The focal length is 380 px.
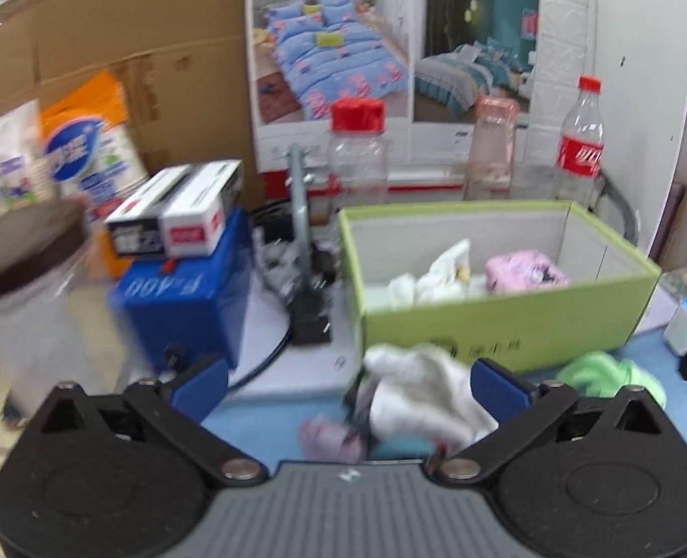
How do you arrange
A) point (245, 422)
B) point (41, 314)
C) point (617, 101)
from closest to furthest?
point (41, 314), point (245, 422), point (617, 101)

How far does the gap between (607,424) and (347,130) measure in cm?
33.4

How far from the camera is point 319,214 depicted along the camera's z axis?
1.656 ft

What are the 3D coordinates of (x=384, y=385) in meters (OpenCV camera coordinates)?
(0.022, 0.059, 0.200)

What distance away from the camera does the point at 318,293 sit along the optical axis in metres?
0.35

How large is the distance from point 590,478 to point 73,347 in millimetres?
205

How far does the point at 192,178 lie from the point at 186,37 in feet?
0.66

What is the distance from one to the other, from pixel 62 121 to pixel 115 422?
1.446ft

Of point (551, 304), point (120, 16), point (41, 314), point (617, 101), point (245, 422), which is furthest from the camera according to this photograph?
point (617, 101)

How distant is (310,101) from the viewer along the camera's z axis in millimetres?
427

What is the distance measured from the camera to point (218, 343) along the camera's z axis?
28.7 centimetres

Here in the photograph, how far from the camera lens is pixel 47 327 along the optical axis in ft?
0.44

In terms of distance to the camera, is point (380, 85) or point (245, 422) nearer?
point (245, 422)

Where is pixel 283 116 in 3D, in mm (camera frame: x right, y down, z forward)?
(-76, -201, 431)

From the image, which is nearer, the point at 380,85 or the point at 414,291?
the point at 414,291

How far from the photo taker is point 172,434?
6.9cm

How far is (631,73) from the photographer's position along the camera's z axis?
354 mm

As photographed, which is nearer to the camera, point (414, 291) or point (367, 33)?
point (414, 291)

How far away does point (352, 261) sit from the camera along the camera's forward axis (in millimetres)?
280

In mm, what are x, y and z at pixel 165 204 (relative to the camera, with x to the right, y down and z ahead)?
(-157, -65, 300)

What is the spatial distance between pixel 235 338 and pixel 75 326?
17.2 centimetres

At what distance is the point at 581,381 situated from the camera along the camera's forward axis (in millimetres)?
257

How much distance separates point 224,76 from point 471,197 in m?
0.34
